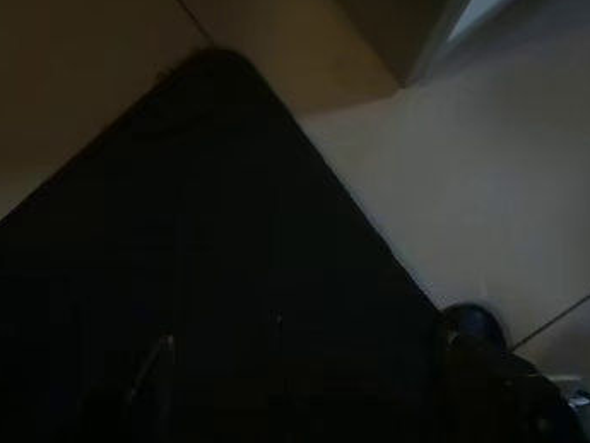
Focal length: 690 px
The spot at pixel (491, 223) has a depth from the camera of 0.62 m.
The 3D distance between the spot at pixel (582, 293) and the spot at pixel (346, 70) comes to 0.29 m.
Measured from the camera, the spot at pixel (527, 146) is 0.62 m away.
The spot at pixel (553, 127) appears at a camera distance of 0.61 m.
Between the spot at pixel (491, 223) and the spot at pixel (577, 253), the distance is 0.08 m.
The spot at pixel (94, 19) and the spot at pixel (553, 127) are 0.43 m apart.
The spot at pixel (582, 293) is at a depth of 0.62 m.
The spot at pixel (577, 253) lies at roughly 0.62 m from the camera.
